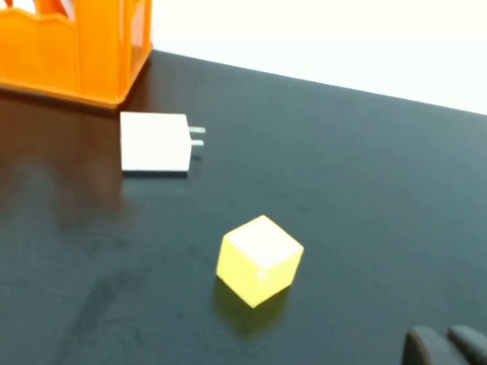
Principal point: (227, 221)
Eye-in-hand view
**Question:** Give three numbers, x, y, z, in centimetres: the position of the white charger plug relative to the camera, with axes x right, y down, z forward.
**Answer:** (-5.4, -5.9, 41.0)

